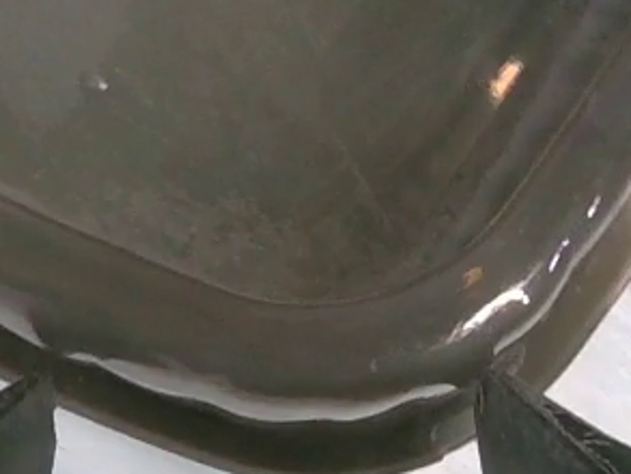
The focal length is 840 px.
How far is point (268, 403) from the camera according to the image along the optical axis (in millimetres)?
128

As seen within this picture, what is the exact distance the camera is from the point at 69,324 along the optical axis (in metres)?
0.12

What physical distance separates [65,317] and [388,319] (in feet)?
0.16

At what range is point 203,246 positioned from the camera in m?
0.22

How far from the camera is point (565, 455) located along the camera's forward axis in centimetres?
10.6

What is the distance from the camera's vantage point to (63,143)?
221 millimetres

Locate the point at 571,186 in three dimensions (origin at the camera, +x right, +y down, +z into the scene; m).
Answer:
(0.040, -0.008, 0.134)

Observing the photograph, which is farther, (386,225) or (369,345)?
(386,225)

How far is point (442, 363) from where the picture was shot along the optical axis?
0.424 ft

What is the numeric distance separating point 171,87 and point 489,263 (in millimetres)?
121

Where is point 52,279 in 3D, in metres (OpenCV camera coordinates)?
(-0.039, 0.006, 0.123)

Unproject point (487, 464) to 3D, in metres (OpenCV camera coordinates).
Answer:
(0.029, 0.039, 0.143)

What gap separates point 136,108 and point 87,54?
20 millimetres

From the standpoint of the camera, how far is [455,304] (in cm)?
12.9

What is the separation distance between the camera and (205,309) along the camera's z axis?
0.12 metres

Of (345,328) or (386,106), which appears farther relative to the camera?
(386,106)

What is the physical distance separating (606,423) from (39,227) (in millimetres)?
166

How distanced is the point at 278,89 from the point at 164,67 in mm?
31

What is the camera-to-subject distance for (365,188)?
0.22 meters

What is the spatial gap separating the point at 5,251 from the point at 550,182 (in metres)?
0.08
